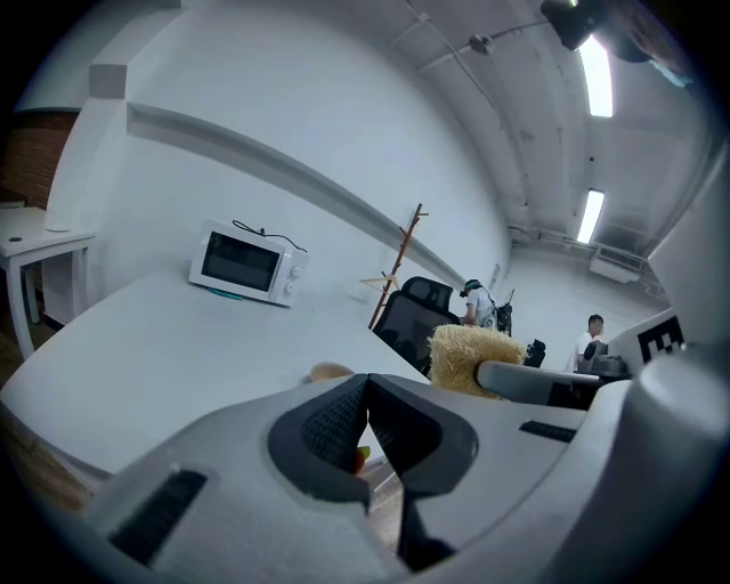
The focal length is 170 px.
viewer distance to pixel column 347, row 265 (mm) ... 1373
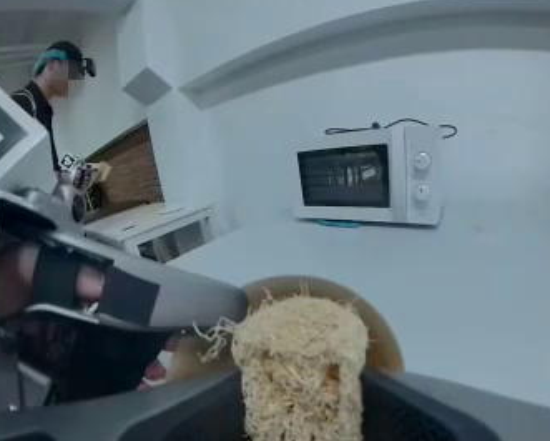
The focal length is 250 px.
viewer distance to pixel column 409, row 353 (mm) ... 236
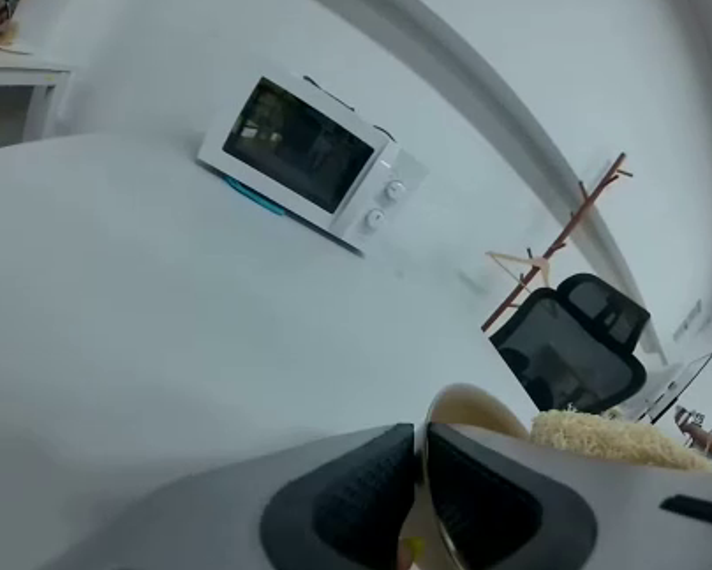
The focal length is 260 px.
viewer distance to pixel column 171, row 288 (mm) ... 247
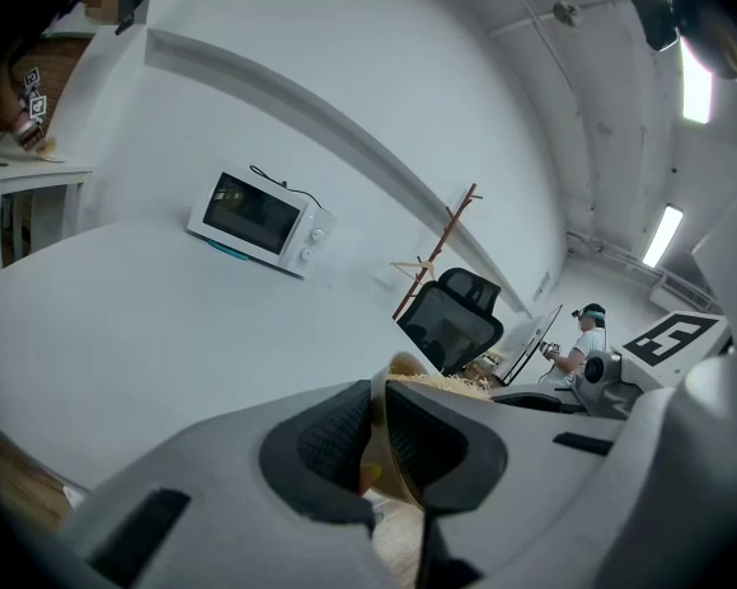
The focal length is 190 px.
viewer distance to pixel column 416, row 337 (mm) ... 999
